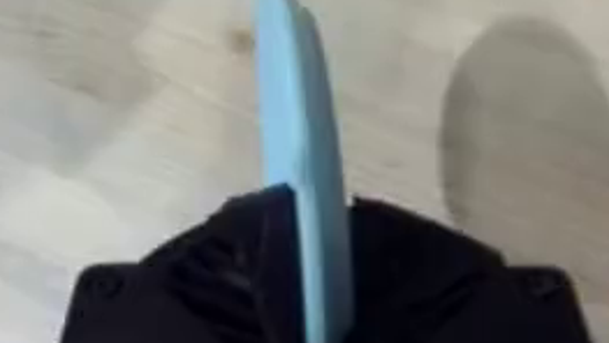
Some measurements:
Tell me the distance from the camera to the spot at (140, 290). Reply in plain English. Roughly 15cm.
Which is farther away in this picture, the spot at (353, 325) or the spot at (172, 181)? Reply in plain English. The spot at (172, 181) is further away.
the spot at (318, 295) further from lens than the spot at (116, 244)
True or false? false
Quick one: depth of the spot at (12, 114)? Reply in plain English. 46cm from the camera.
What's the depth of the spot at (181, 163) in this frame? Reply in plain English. The camera is 42cm from the spot at (181, 163).
